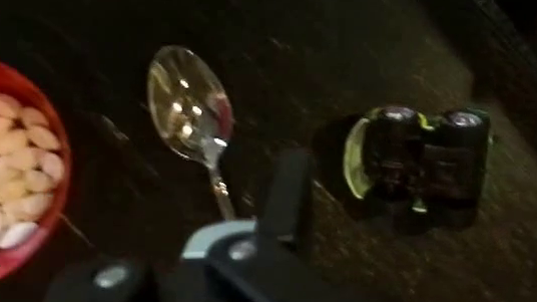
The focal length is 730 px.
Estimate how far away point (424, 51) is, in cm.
46.2
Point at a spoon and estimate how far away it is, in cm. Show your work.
Location: (189, 105)
Edge pixels: (167, 145), (232, 119)
Size in pixels = √((232 − 167)² + (145 − 119)²) = 70 px
Real size ≈ 3.9 cm
Distance from the camera = focal length × real size / size in pixels = 730 × 3.9 / 70 = 40.7 cm
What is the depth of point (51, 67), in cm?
42.2
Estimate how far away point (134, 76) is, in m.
0.429
